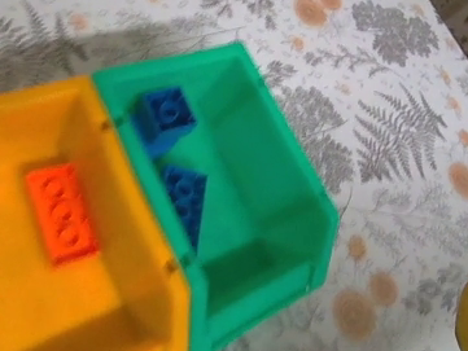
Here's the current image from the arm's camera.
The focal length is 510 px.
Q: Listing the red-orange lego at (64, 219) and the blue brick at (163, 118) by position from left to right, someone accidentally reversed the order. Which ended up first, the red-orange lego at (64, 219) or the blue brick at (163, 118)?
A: the blue brick
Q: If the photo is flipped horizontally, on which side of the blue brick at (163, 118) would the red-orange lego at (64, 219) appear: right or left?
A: right
